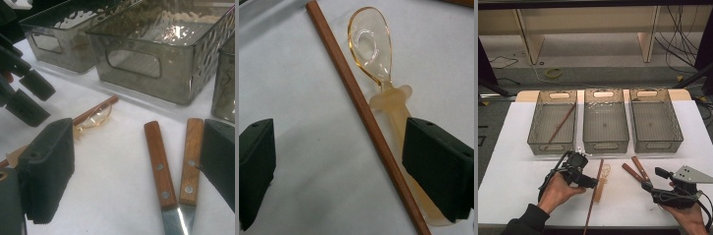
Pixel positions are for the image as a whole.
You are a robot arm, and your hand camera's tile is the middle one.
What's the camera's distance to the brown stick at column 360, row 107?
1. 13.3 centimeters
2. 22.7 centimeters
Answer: 1.
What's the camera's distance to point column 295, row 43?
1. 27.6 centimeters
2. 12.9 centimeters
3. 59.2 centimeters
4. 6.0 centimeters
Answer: 2.
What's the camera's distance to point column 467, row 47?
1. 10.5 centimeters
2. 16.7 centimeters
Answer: 2.
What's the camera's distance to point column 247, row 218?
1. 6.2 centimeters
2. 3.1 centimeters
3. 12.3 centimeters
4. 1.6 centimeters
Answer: 1.
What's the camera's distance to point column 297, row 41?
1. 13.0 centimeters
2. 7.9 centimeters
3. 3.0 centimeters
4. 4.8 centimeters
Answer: 1.
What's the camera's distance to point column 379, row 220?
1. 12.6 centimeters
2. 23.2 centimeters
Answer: 1.
